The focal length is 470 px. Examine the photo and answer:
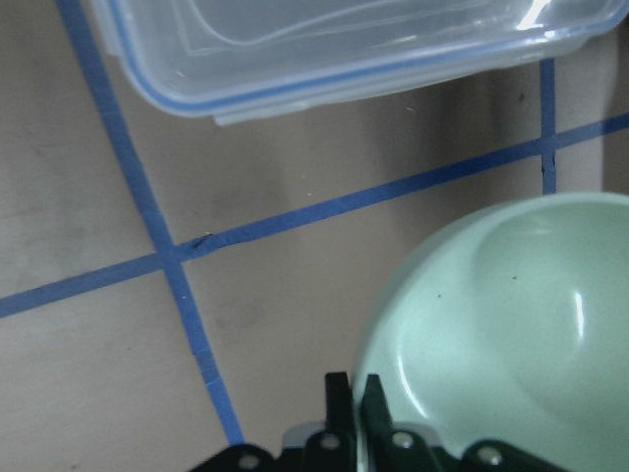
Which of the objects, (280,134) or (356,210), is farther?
(356,210)

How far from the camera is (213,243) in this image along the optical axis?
296 millimetres

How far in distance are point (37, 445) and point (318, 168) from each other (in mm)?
261

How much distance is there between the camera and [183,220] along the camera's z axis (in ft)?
0.944

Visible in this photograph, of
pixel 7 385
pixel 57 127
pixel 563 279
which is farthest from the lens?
pixel 7 385

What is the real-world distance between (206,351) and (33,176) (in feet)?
0.493

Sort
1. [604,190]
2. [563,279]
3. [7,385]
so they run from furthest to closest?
1. [604,190]
2. [7,385]
3. [563,279]

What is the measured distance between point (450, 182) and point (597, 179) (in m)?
0.118

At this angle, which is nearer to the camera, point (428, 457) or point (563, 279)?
point (428, 457)

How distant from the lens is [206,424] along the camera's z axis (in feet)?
1.092

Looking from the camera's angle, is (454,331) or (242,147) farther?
(242,147)

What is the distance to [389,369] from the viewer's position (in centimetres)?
18.6

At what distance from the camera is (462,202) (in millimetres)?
324

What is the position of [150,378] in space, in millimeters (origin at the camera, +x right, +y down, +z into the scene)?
(-110, 95, 313)

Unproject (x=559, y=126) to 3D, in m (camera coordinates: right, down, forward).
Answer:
(0.170, -0.076, 0.322)

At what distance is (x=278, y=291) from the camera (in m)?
0.314

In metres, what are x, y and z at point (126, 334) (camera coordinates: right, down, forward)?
(-0.121, 0.063, 0.300)

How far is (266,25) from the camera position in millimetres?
268

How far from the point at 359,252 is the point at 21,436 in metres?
0.253

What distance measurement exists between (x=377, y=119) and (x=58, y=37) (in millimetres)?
184

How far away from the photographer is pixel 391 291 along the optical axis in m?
0.175

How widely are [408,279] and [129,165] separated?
0.602 feet

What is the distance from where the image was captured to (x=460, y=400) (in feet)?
0.647
